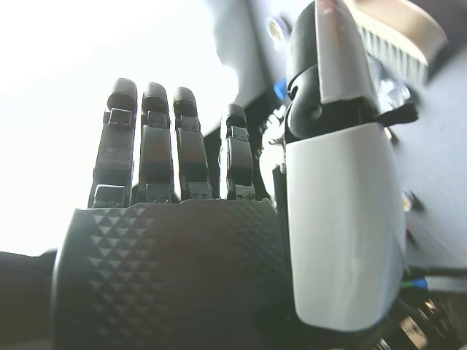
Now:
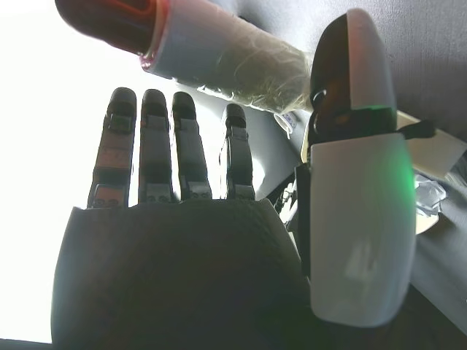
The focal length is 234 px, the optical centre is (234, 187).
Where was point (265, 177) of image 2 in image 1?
[239, 97]
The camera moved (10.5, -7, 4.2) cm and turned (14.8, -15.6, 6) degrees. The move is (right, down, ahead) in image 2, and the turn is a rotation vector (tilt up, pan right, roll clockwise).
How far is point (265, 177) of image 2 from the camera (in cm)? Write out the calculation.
Match in image 1: (239, 97)
Lens distortion: small
Without the rotation = (239, 97) rotated by (-14.8, 15.6, -6) degrees = (296, 156)
Shift in x = 296 - 265 = 31 px
Pixels from centre = 296 - 234 = 62 px
Depth = (focal length * move right - pixels from centre * move ahead) / shift = (234 * 10.5 - 62 * 4.2) / 31 = (2457 - 260.4) / 31 = 2196.6 / 31 = 70.9 cm
